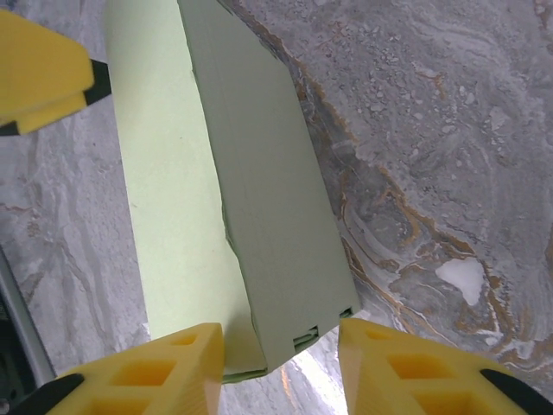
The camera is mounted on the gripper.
* **farther of the surface at <129, 347> and the surface at <70, 374>:** The surface at <129, 347>
* **Distance (the surface at <327, 15>, the surface at <32, 311>):** 36 centimetres
* **direct distance the surface at <70, 374>–the surface at <129, 347>:** 22 centimetres
